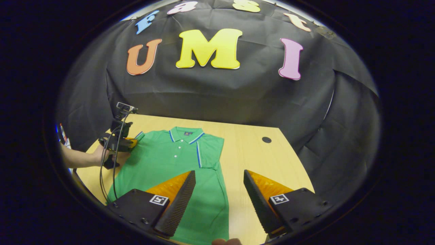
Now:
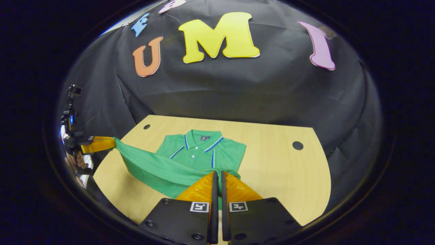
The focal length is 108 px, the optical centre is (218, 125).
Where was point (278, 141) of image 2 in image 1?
[251, 137]
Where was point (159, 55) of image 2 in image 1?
[154, 56]
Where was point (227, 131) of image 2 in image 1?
[207, 128]
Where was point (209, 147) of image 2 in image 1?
[192, 140]
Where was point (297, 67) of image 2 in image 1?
[267, 78]
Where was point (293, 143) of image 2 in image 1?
[264, 139]
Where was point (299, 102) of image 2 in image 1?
[267, 105]
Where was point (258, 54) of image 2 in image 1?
[238, 67]
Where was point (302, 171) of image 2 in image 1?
[275, 157]
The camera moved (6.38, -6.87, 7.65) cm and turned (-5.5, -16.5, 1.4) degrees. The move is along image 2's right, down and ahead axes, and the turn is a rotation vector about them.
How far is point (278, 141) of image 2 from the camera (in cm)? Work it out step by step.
In image 1: (251, 137)
Lens distortion: too large to triangulate
Depth: about 41.1 cm
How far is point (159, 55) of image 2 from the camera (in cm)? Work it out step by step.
In image 1: (154, 56)
Lens distortion: too large to triangulate
Depth: about 40.5 cm
